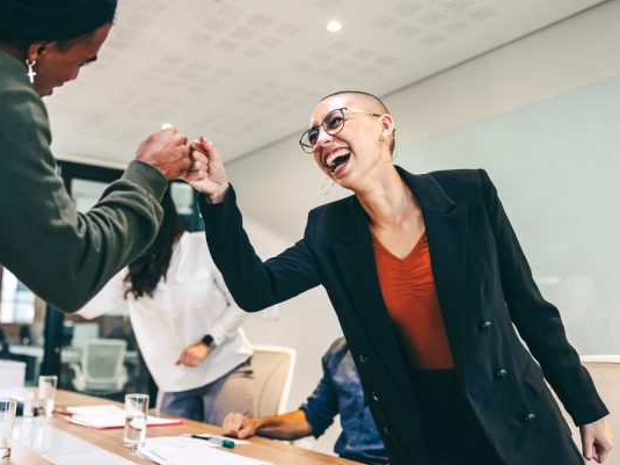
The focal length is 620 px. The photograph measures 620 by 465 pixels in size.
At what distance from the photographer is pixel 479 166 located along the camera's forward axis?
395 centimetres

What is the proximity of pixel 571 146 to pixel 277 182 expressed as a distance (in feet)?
9.28

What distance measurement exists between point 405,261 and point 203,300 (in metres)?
1.42

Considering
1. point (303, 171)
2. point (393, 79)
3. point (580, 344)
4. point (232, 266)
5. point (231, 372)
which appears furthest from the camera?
point (303, 171)

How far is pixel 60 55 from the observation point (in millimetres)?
975

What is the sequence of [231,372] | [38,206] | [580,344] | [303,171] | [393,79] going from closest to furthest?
[38,206] → [231,372] → [580,344] → [393,79] → [303,171]

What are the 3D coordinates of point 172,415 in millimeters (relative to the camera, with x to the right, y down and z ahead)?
(-559, 742, 2486)

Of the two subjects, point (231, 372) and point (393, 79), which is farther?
point (393, 79)

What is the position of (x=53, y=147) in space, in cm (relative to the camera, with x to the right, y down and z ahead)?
(-246, -81, 581)

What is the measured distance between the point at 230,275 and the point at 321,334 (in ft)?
12.3

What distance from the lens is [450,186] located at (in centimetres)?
155

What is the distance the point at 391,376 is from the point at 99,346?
17.7 ft

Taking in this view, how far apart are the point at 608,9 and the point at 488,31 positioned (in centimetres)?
61

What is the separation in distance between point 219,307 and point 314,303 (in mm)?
2469

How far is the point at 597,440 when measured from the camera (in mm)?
1407

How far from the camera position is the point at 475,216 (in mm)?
1482

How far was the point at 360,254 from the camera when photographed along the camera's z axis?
151 centimetres

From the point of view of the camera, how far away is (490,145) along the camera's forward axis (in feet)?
13.0

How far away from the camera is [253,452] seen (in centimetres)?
148

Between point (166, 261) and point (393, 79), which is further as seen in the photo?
point (393, 79)

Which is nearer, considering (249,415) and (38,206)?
(38,206)

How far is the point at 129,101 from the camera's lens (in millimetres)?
4710

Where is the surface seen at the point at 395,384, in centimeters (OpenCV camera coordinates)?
(19, 33, 139)
